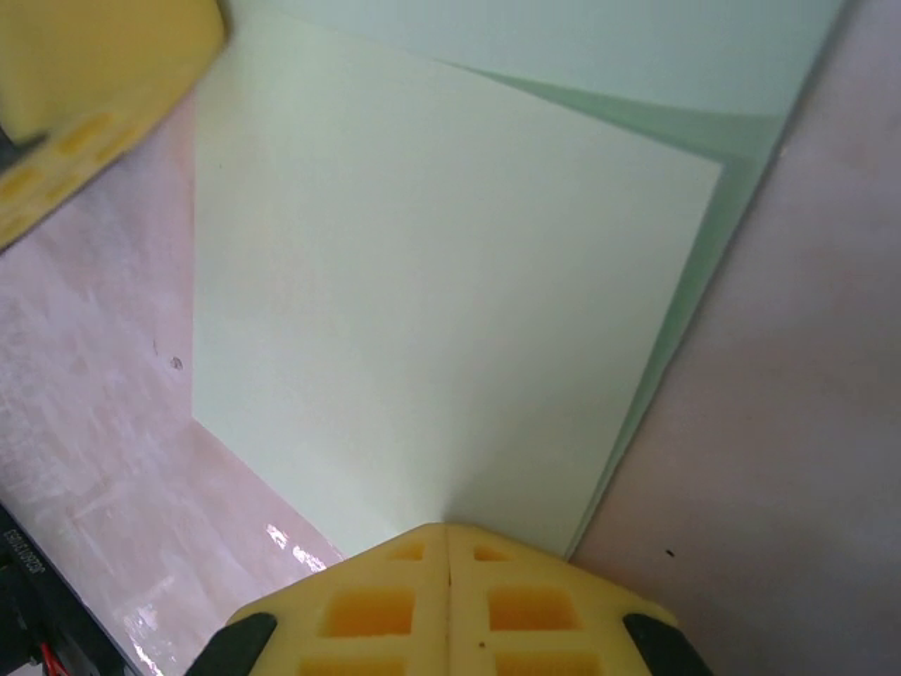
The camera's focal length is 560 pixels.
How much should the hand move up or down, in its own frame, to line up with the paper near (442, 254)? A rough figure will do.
5 centimeters up

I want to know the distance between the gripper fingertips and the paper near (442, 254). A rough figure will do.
approximately 5 centimeters

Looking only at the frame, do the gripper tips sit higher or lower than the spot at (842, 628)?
higher

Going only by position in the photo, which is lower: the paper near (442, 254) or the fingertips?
the fingertips

